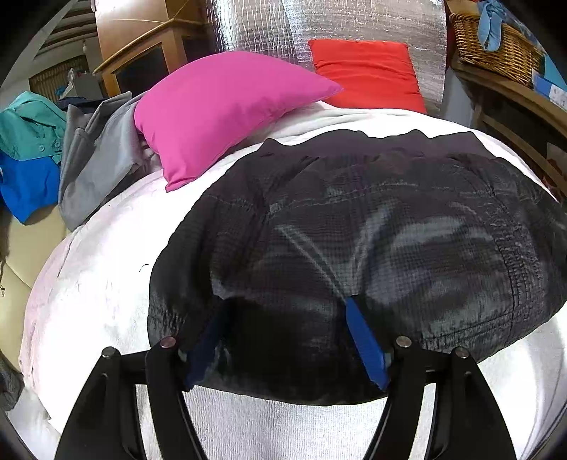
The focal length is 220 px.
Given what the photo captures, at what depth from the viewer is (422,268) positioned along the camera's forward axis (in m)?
0.103

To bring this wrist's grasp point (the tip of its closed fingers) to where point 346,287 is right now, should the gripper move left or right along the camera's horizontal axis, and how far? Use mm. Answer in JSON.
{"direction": "right", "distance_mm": 35}

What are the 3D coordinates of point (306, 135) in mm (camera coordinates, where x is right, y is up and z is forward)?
(45, 217, 401)

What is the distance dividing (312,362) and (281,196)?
0.134 metres

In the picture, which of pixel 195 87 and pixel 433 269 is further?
pixel 195 87

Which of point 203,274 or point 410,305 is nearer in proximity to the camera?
point 410,305

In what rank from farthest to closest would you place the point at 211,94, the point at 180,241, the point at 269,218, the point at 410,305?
the point at 211,94, the point at 269,218, the point at 180,241, the point at 410,305

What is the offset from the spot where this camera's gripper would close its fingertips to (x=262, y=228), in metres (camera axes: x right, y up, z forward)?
(-0.016, 0.046, 0.034)

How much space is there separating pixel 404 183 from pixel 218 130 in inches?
11.95

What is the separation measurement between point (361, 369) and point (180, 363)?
8.4cm

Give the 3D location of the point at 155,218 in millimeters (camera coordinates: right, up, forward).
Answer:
(-189, 36, 281)

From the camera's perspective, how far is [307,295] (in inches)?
4.66

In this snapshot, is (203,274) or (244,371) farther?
(203,274)

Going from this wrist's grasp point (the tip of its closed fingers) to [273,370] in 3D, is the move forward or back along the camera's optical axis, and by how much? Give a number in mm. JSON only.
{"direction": "back", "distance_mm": 34}

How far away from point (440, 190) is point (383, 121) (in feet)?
1.395

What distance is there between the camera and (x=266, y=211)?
6.99 inches

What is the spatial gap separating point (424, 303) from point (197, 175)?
362 millimetres

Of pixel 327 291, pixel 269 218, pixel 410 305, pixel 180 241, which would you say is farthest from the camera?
pixel 269 218

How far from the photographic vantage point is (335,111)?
0.456m

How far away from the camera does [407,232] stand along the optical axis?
11.7 centimetres

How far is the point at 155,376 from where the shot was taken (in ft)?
0.172

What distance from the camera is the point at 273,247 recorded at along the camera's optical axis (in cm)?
14.8

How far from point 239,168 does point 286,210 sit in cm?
9.4

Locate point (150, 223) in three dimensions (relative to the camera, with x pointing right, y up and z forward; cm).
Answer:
(-19.5, 2.9, 27.6)

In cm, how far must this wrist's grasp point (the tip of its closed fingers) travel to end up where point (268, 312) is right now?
1.7

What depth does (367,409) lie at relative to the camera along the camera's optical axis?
0.339 feet

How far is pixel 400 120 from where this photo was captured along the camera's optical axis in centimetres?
44.5
